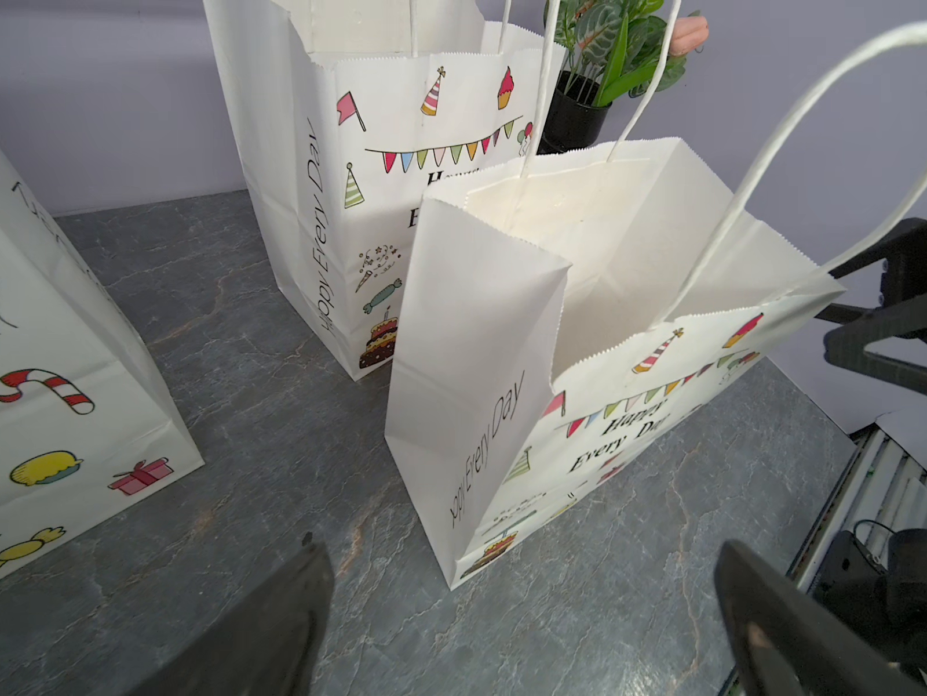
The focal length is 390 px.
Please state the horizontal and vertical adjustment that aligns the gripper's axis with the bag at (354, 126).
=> Aligning the claw with the bag at (354, 126) in the gripper's frame takes 3.7 in left and 3.6 in up.
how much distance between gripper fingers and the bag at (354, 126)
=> The fingertips are 9.3 in from the bag at (354, 126).
